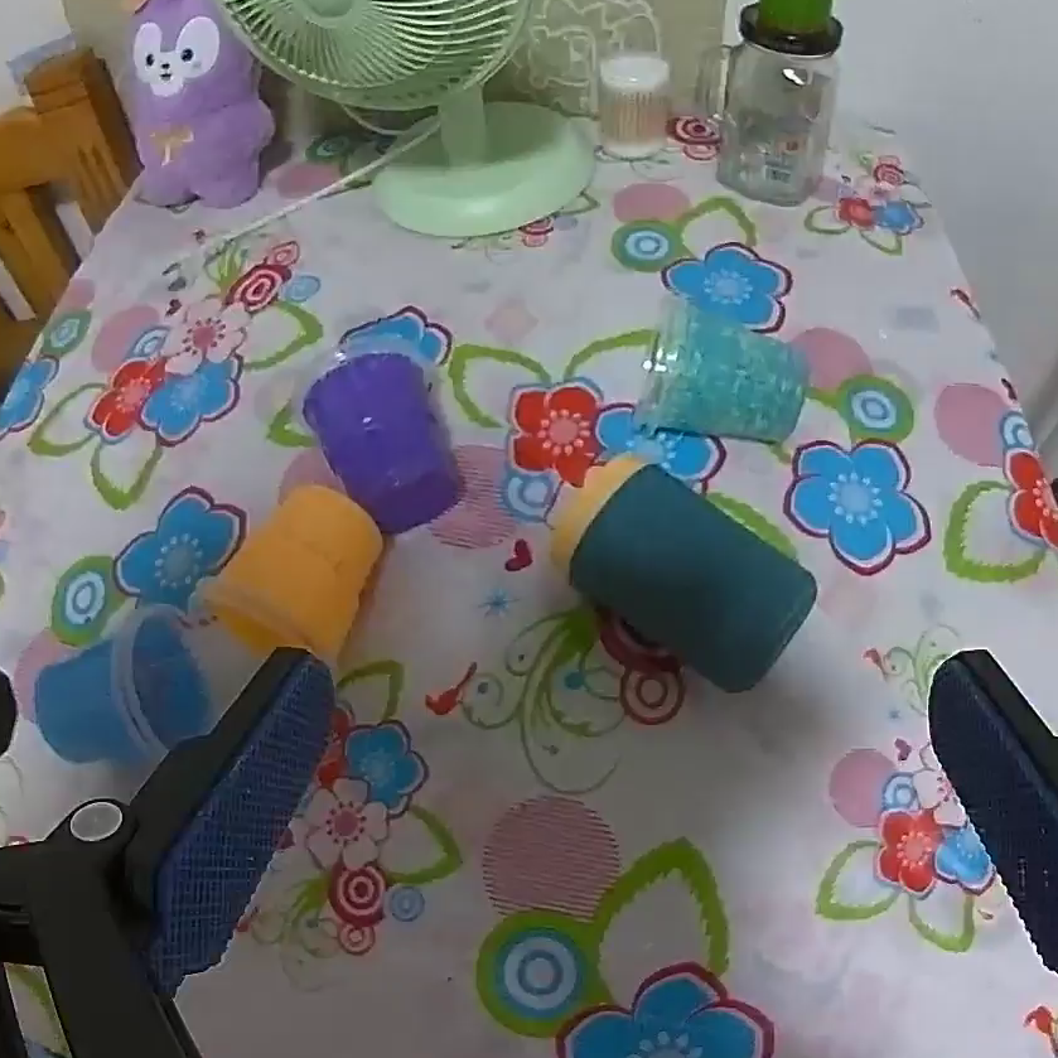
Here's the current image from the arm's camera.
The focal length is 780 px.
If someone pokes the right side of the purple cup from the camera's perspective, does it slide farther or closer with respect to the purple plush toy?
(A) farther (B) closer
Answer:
B
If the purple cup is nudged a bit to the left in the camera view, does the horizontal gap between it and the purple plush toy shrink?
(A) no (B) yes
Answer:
B
